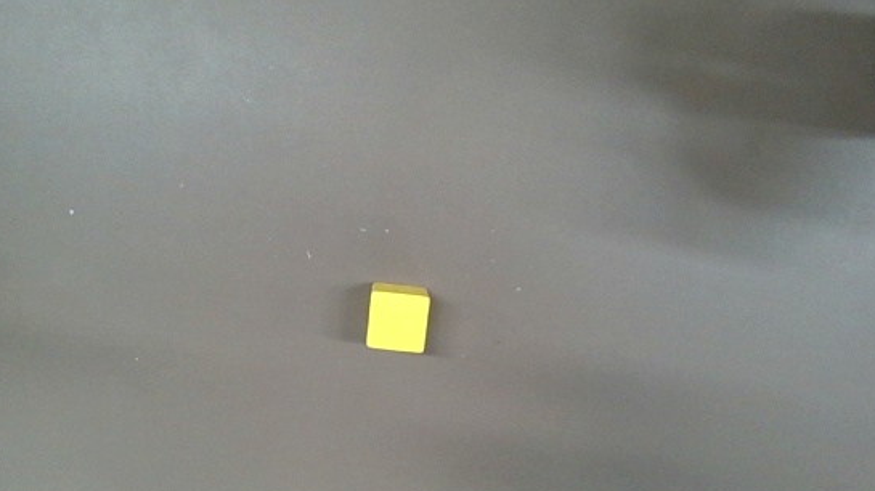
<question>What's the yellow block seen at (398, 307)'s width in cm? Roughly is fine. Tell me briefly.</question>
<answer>Close to 5 cm.</answer>
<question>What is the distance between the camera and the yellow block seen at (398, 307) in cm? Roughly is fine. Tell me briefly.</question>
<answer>The yellow block seen at (398, 307) sits about 53 cm away.</answer>
